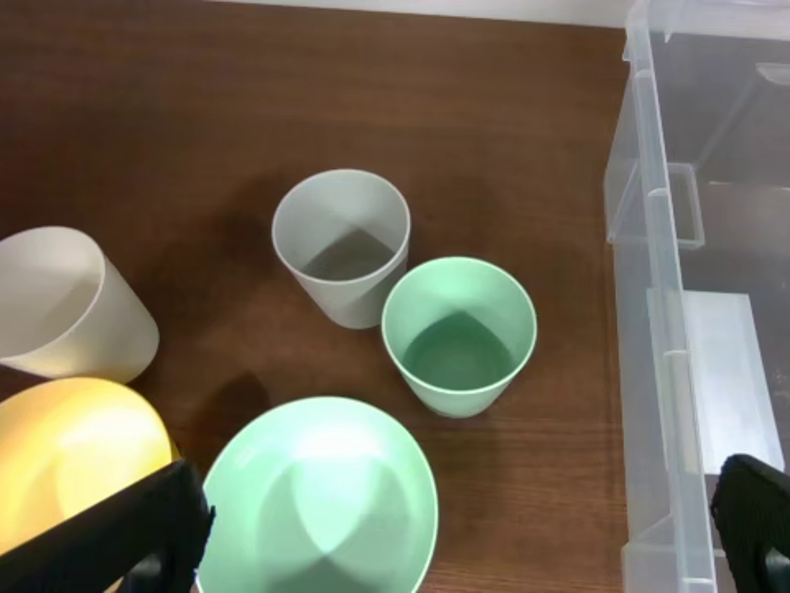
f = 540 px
| lateral move to align with the yellow bowl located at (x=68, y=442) | 23.5 centimetres to the left |
| distance camera to the yellow bowl | 31.2 centimetres |
